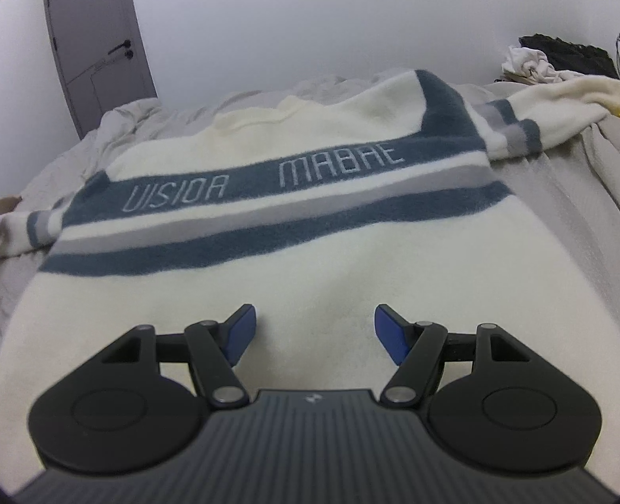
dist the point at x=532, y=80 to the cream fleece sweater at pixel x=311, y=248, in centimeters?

Close to 95.8 centimetres.

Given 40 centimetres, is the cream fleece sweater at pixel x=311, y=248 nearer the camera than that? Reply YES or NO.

YES.

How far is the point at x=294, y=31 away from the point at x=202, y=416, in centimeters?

The distance is about 113.8 centimetres.

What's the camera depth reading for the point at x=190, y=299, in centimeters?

Depth: 18.8 centimetres.

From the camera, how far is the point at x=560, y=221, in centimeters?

Somewhere near 18.4 centimetres.

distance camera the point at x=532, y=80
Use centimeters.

Maybe 60.9 centimetres.

